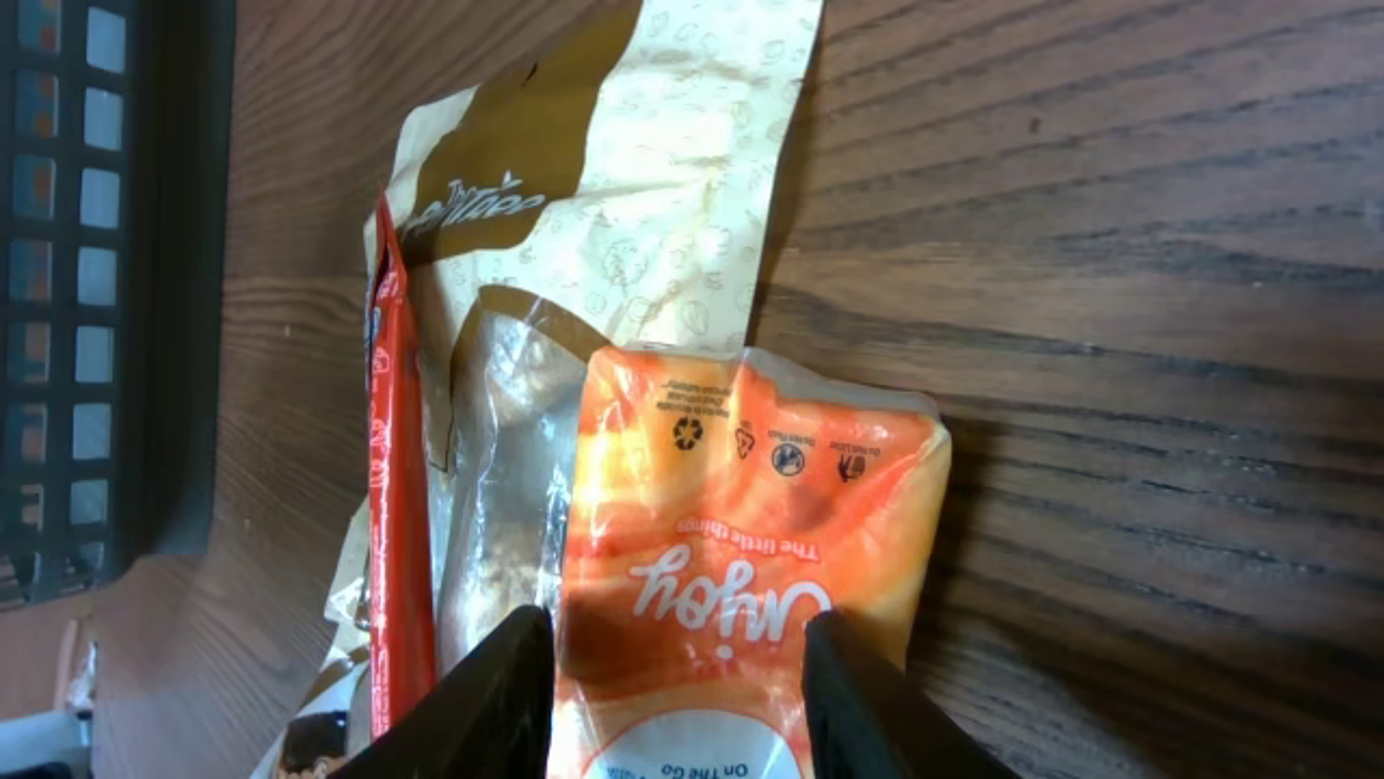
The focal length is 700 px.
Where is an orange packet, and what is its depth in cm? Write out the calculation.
Location: (762, 474)
Edge pixels: (565, 554), (920, 590)
Size in the image = √((920 − 565)² + (590 − 554)²) = 357 px
Real size ≈ 4.8 cm
Depth = focal length × real size / size in the image = 700 × 4.8 / 357 = 9.4 cm
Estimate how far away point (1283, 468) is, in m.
0.08
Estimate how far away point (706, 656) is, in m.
0.10
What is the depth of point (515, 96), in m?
0.17
